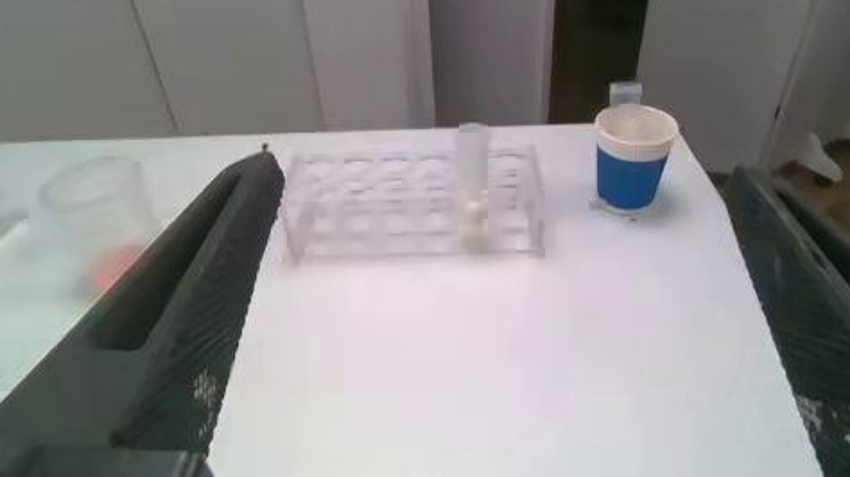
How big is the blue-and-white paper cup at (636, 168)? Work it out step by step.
Actual size: about 10.2 cm
Endpoints: (636, 104), (636, 208)
Apparent size = 208 - 104 = 104 px
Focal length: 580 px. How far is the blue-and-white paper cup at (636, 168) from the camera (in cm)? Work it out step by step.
Distance from the camera = focal length * actual size / apparent size = 580 * 10.2 / 104 = 56.9 cm
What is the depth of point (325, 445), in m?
0.40
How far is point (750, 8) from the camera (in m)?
1.48
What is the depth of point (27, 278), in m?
0.54
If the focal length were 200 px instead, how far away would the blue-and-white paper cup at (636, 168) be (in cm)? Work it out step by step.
Distance from the camera = focal length * actual size / apparent size = 200 * 10.2 / 104 = 19.6 cm
